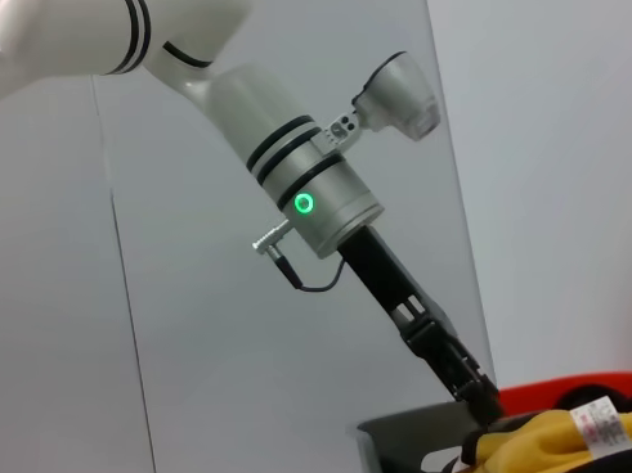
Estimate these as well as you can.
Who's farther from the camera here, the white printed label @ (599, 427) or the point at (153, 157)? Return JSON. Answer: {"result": "point at (153, 157)"}
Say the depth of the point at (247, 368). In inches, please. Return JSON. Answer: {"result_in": 31.7}
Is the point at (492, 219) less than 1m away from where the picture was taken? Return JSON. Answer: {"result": true}
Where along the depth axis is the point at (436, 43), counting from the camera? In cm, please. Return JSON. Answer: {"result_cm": 92.4}
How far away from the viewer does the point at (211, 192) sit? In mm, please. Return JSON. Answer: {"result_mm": 820}
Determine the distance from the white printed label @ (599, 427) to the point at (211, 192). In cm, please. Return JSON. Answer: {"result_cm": 48.8}
